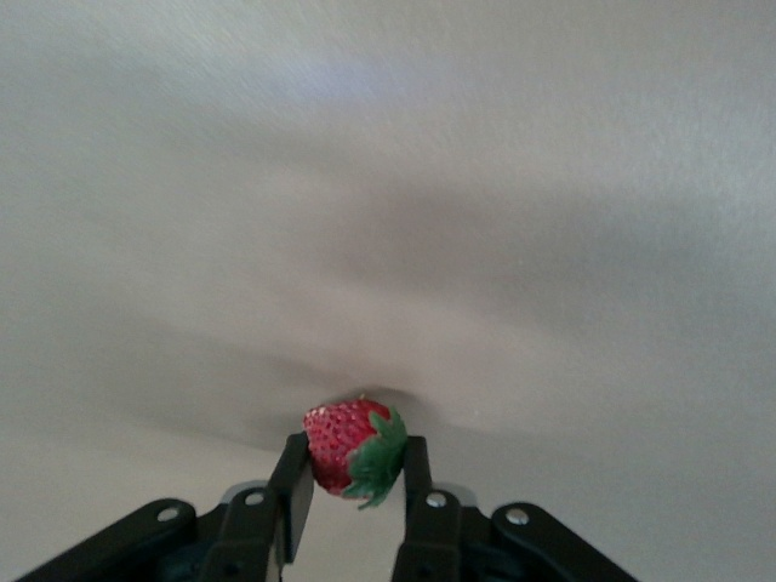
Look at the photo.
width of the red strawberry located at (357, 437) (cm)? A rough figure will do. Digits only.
3
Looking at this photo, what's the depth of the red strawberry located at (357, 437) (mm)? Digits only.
142
